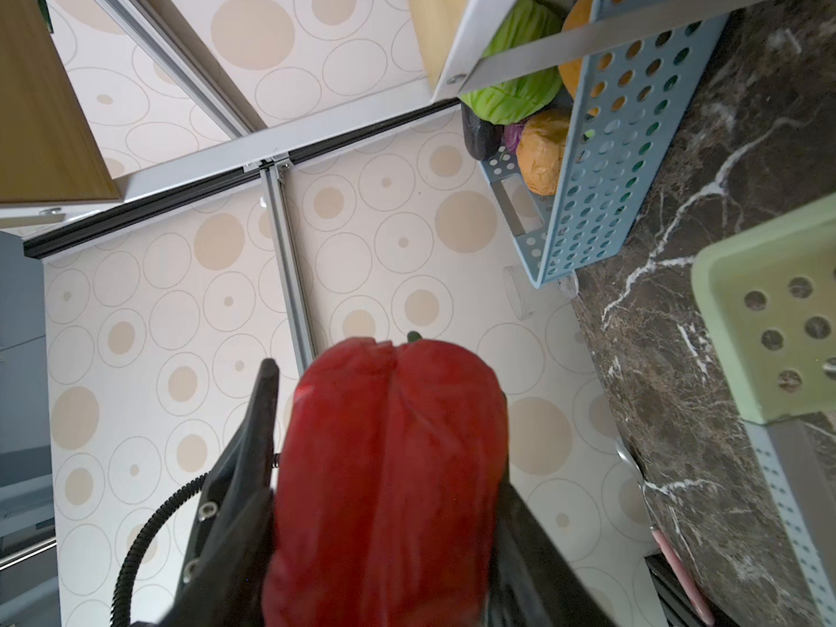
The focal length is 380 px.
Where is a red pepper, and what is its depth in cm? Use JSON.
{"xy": [339, 569], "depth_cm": 7.3}
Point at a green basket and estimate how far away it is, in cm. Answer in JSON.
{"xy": [811, 354], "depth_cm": 14.1}
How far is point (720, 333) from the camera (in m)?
0.150
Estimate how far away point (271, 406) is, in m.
0.116
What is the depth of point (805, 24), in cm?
16.6
